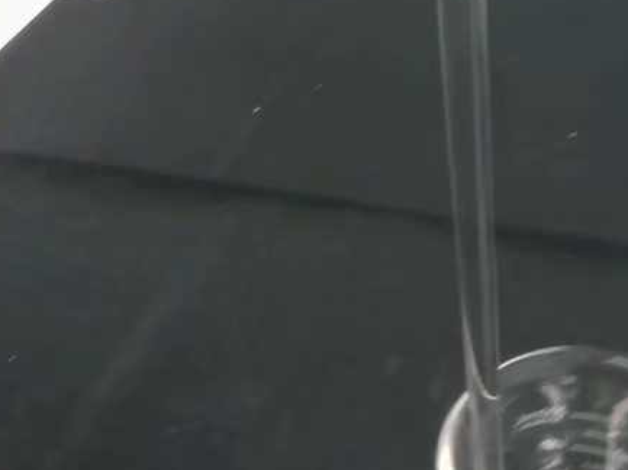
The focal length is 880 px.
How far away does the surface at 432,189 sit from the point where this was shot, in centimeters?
About 44.1cm.
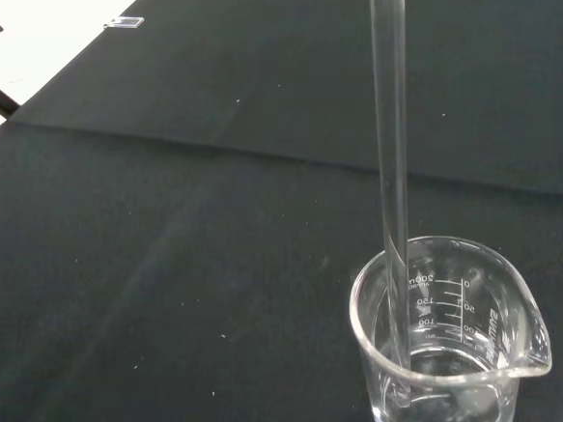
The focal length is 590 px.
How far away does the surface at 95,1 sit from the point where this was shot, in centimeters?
About 252.2cm.
